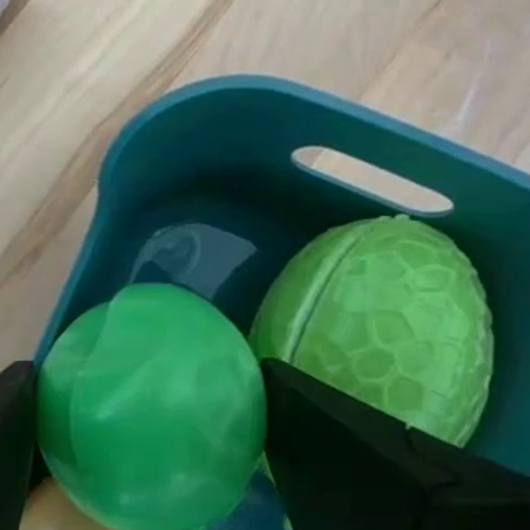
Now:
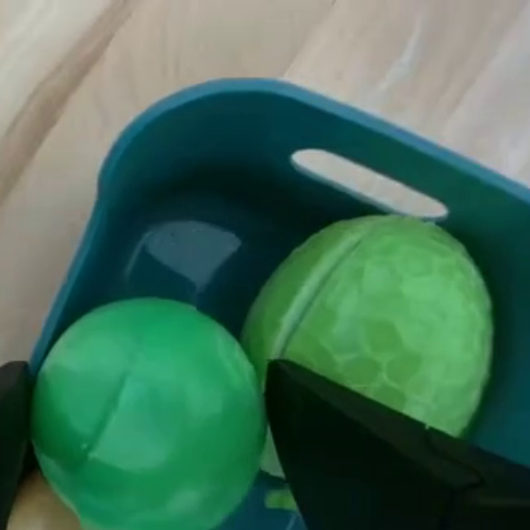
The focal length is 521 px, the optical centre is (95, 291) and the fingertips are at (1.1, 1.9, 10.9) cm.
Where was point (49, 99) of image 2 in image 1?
[104, 138]
